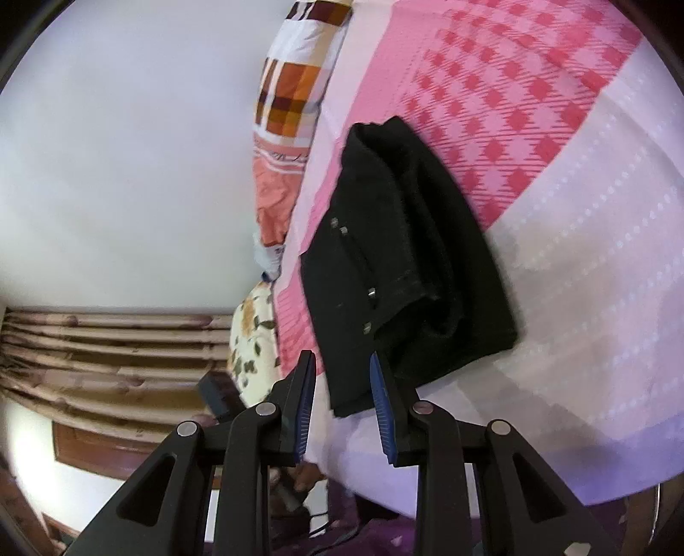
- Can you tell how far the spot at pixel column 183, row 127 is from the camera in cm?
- 51.0 centimetres
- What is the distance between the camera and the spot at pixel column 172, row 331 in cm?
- 115.5 centimetres
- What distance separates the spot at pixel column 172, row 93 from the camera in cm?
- 41.4 centimetres
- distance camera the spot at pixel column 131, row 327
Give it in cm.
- 106.7 centimetres
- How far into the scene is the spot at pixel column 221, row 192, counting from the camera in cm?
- 73.9 centimetres
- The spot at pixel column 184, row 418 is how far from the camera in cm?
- 99.5 centimetres
